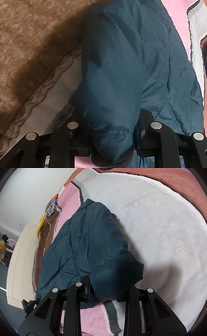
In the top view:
Camera-to-spot at pixel (34, 43) range? Tell me briefly.
Approximately 15 cm.

From where this photo was taken, how far away is the spot at pixel (110, 105)? Tell me briefly.
About 9 cm from the camera.

Looking at this photo, is the spot at pixel (34, 91) or the spot at pixel (61, 132) farther from where the picture was taken? Tell me briefly.
The farther one is the spot at pixel (34, 91).

What distance separates the spot at pixel (87, 138) from the camera? Tell me briefly.
Around 8 cm.

So how much further back is the spot at pixel (62, 37) than the spot at pixel (83, 127), then? Tell me briefly.
Roughly 9 cm farther from the camera.

